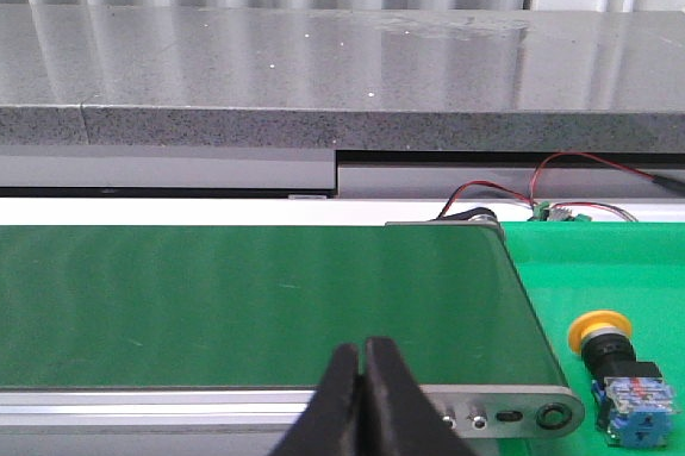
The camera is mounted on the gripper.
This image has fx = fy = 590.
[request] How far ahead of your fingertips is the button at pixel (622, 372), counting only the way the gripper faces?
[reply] 0.178 m
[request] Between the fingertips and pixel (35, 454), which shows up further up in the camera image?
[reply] the fingertips
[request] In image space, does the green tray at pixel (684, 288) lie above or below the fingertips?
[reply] above
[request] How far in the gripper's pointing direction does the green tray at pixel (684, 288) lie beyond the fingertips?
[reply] 0.306 m
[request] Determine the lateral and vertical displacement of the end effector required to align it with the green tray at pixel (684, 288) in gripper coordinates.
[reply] 0.241 m to the right, 0.130 m down
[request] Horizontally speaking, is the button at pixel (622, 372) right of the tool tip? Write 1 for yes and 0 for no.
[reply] 1
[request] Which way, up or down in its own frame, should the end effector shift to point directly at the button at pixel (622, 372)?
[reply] down
